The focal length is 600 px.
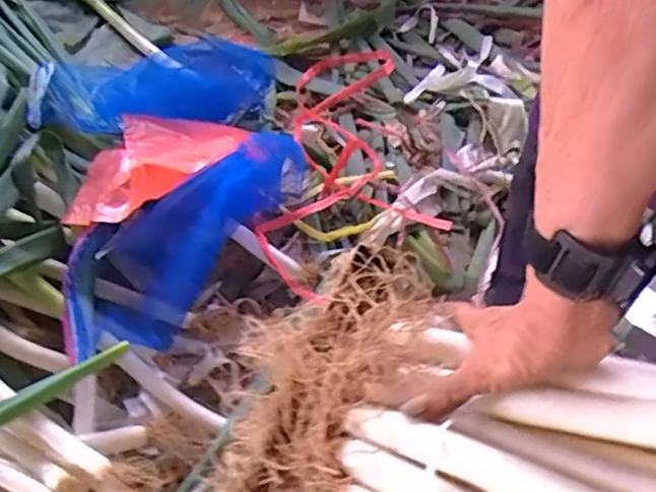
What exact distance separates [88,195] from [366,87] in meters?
0.504

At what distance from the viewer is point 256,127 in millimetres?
1093

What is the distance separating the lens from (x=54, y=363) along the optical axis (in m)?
0.754

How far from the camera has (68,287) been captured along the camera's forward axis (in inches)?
29.97

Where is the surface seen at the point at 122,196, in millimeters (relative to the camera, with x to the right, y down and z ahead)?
(-274, -66, 802)

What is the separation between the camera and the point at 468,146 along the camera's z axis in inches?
39.32

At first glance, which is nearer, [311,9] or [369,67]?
[369,67]

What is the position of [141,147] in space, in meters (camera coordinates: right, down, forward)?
(-0.272, -0.143, 0.879)

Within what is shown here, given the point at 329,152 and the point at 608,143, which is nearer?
the point at 608,143

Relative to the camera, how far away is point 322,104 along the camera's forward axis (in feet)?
3.510

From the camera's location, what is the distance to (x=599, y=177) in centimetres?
31.0

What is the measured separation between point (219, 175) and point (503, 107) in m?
0.521

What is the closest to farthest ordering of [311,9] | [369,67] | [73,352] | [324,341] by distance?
[324,341]
[73,352]
[369,67]
[311,9]

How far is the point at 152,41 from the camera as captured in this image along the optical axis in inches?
49.91

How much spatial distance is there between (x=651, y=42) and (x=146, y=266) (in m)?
0.683

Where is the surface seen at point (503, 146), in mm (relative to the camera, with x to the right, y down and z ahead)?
(294, -166, 1012)

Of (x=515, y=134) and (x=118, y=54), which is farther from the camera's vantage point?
(x=118, y=54)

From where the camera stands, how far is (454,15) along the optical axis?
122.2 centimetres

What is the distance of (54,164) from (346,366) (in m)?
0.689

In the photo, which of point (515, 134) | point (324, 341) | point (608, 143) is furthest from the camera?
point (515, 134)

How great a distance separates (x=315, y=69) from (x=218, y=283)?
0.506 metres

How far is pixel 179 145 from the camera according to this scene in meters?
0.917

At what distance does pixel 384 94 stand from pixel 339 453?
2.610 feet
